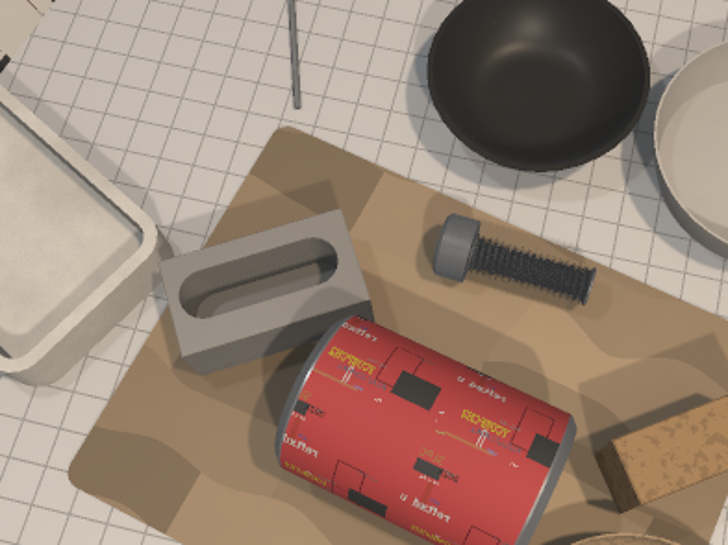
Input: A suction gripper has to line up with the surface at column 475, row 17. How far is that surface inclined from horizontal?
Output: Approx. 59 deg
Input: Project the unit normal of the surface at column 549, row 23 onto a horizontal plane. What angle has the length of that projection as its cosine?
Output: Approx. 44 deg
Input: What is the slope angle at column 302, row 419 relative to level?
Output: Approx. 30 deg
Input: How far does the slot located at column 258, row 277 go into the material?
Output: Approx. 31mm
